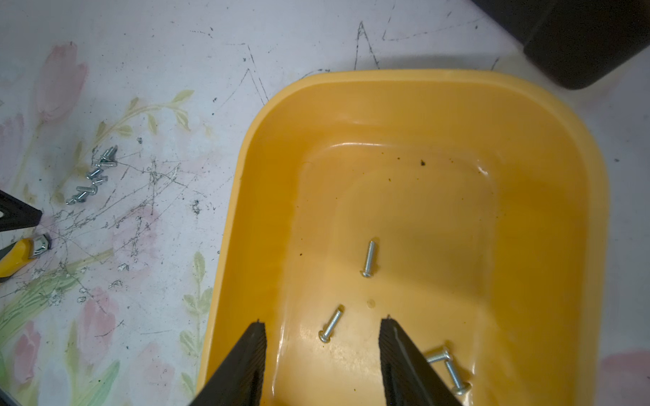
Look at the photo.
Q1. Which is further into the scene, point x=172, y=149 or point x=384, y=343?
A1. Point x=172, y=149, by depth.

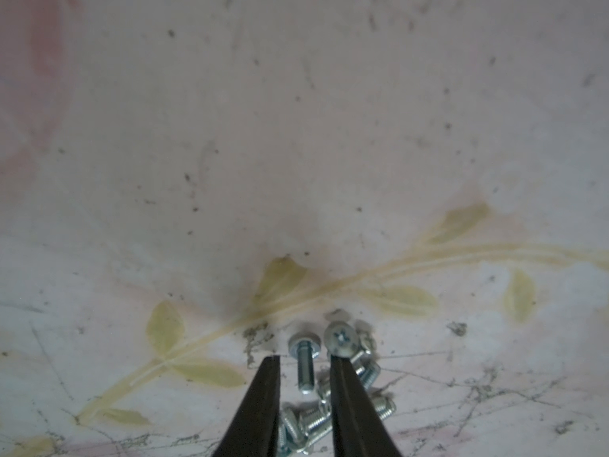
Q2. Which is further into the scene, point x=145, y=108 or point x=468, y=429?
A2. Point x=468, y=429, by depth.

